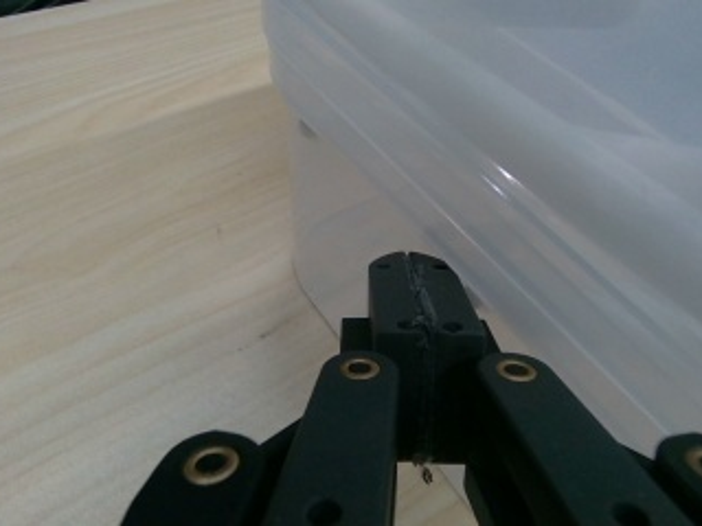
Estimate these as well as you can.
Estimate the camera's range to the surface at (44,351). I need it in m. 0.166m
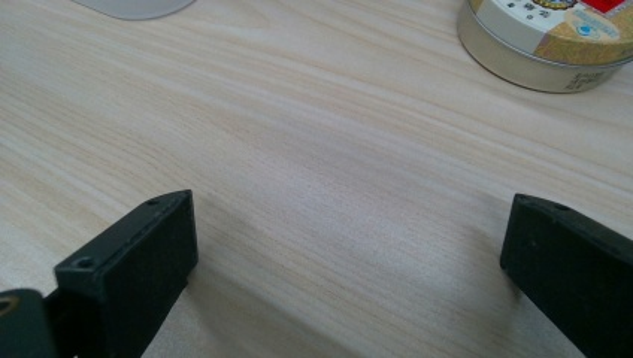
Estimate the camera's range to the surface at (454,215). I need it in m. 0.104m
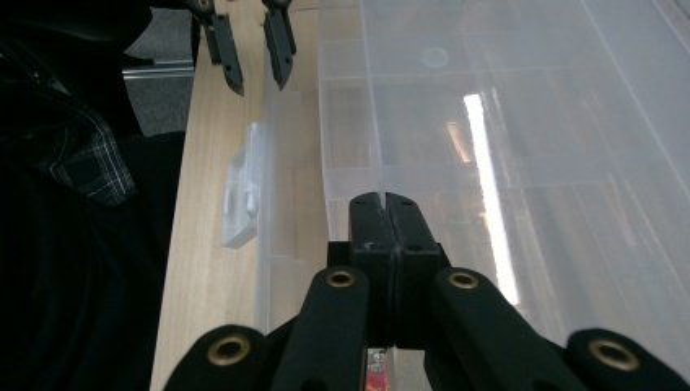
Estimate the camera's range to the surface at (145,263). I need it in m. 0.361m
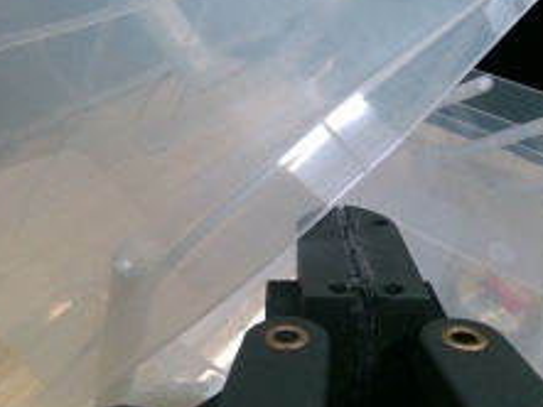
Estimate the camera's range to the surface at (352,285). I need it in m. 0.083m
